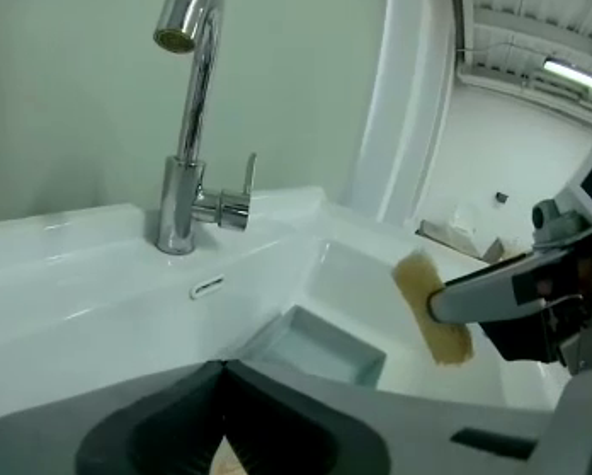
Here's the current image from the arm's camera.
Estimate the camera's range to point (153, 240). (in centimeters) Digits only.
27.9

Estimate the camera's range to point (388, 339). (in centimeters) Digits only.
45.2

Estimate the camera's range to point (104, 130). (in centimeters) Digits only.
30.7

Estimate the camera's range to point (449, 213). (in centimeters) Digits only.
335.2

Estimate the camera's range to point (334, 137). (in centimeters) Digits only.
106.5

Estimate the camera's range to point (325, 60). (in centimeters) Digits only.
81.8

